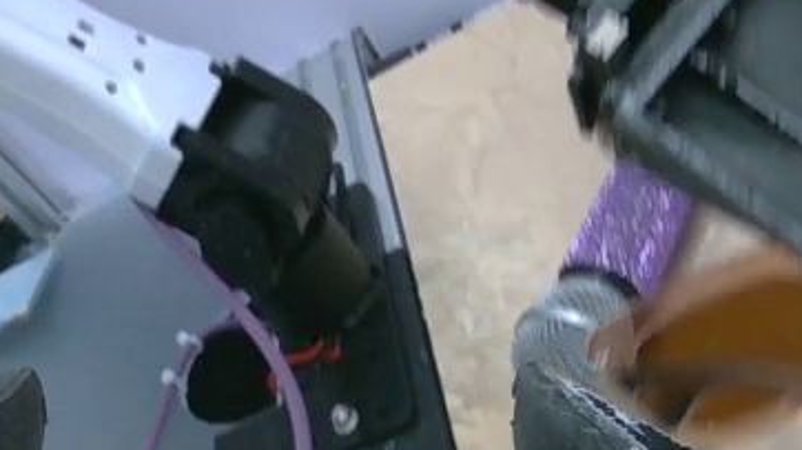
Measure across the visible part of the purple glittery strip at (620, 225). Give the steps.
Actual size ≈ 4.0 cm
Edges: (591, 210), (674, 252)
Apparent size = sqrt((674 - 591)^2 + (252 - 210)^2) = 93 px
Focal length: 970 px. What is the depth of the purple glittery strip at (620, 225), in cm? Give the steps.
Distance = focal length * actual size / apparent size = 970 * 4.0 / 93 = 41.7 cm
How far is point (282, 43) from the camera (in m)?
0.76
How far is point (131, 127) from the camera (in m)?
0.43
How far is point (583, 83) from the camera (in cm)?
25.8
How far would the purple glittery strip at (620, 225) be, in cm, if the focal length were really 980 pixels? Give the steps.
Distance = focal length * actual size / apparent size = 980 * 4.0 / 93 = 42.2 cm
